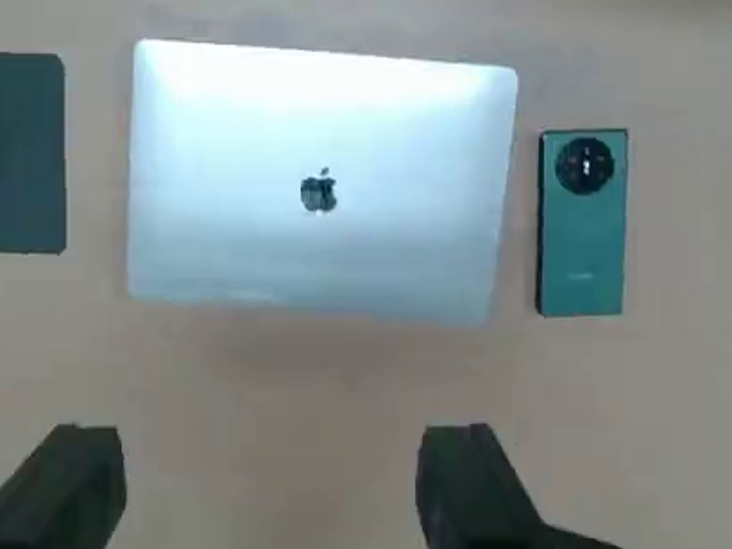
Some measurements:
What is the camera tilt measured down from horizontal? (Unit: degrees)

76 degrees.

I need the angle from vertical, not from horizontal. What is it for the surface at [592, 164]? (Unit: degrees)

90 degrees.

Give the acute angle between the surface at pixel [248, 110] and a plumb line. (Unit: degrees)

90 degrees.

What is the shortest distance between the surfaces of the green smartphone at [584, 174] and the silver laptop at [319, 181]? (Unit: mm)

27 mm.

